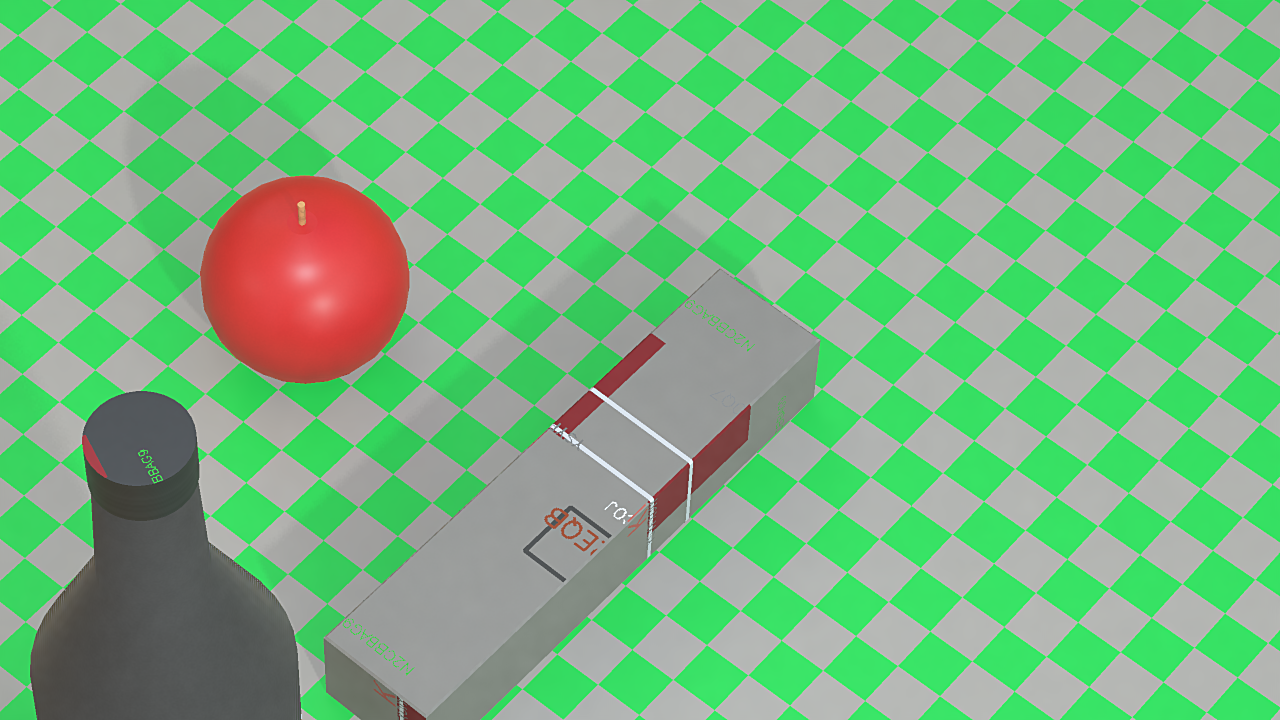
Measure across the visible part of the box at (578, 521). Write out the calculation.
Actual span: about 5.6 cm
Edge pixels: (518, 457), (628, 575)
Span in pixels = sqrt((628 - 518)^2 + (575 - 457)^2) = 161 px
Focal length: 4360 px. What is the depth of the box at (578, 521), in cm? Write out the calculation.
Distance = focal length * actual span / span in pixels = 4360 * 5.6 / 161 = 151.7 cm
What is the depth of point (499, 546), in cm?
144.2
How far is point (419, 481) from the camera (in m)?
1.50
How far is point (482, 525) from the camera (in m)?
1.45
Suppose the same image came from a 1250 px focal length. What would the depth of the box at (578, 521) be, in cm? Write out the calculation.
Distance = focal length * actual span / span in pixels = 1250 * 5.6 / 161 = 43.5 cm
